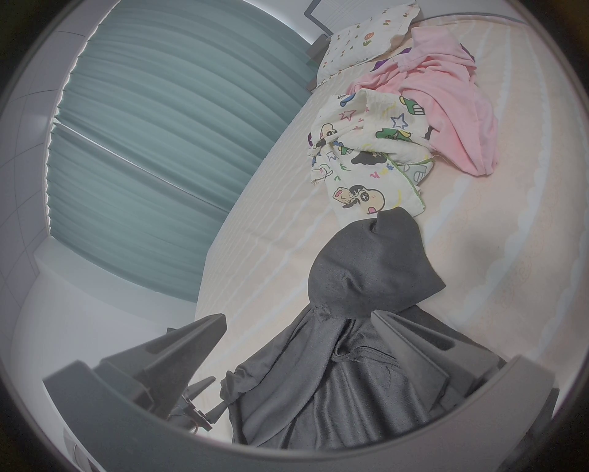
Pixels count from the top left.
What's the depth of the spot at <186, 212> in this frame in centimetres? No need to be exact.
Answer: 139
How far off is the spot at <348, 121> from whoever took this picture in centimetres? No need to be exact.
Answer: 20
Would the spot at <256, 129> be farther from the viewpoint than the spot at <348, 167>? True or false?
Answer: True.
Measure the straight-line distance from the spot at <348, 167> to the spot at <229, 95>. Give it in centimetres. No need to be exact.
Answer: 141
